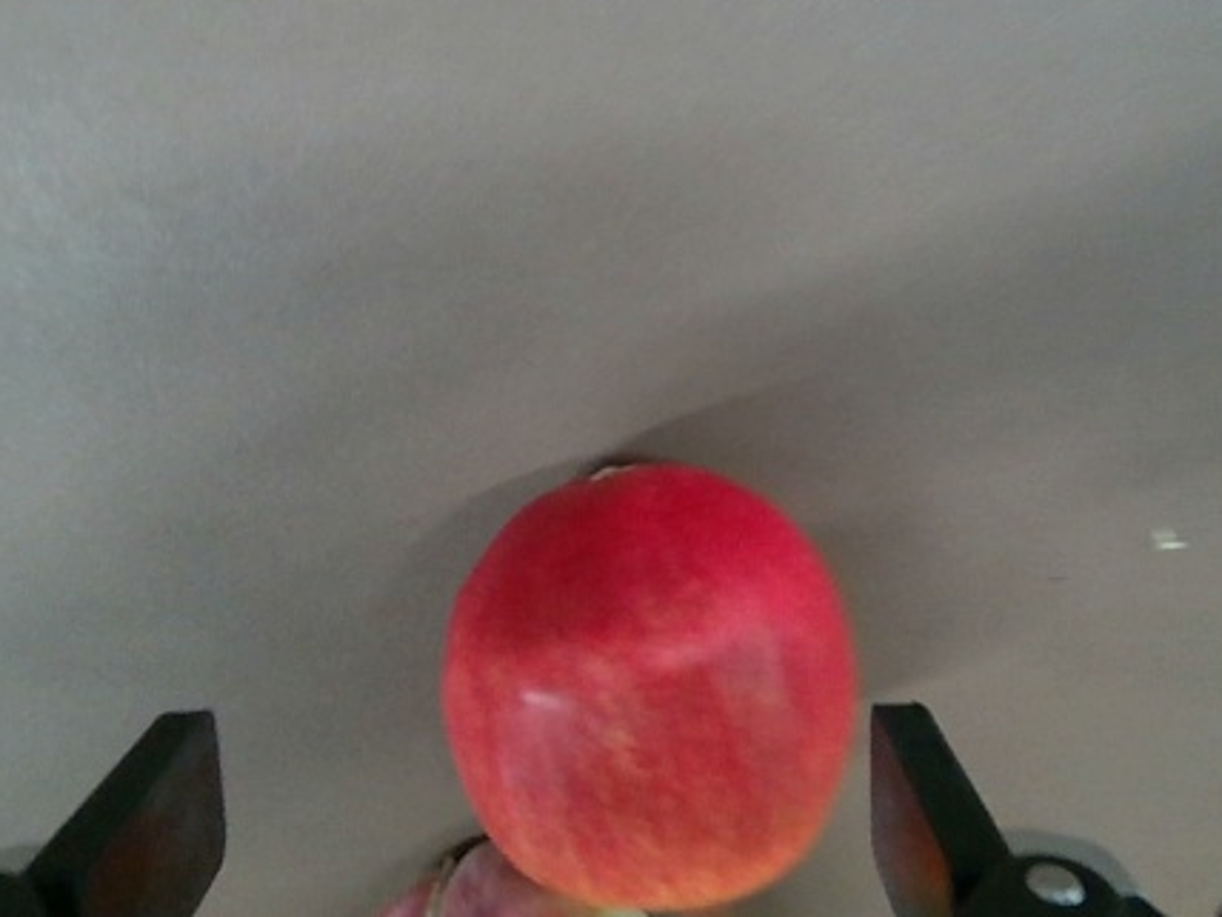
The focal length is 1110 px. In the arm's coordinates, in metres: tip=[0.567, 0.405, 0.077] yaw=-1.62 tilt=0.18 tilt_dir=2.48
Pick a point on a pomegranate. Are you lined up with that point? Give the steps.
Pomegranate: pixel (649, 687)
Going straight down, the gripper lands at: (563, 671)
Offset right in the picture ≈ 0.014 m
Offset up in the picture ≈ -0.001 m
Picture right, in the arm's axes = (cos(yaw), sin(yaw)) = (cos(-1.62), sin(-1.62)) = (-0.049, -0.999)
Picture up, in the arm's axes = (-sin(yaw), cos(yaw)) = (0.999, -0.049)
Move = offset right * picture right + offset up * picture up = 0.014 * (-0.049, -0.999) + (-0.001) * (0.999, -0.049) = (-0.002, -0.014) m
Goal = tip + move = (0.567, 0.405) + (-0.002, -0.014) = (0.565, 0.391) m
Distance to move = sqrt((-0.002)^2 + (-0.014)^2) = 0.014 m
Lined up (within 0.02 m)? 0.014 < 0.02, so yes
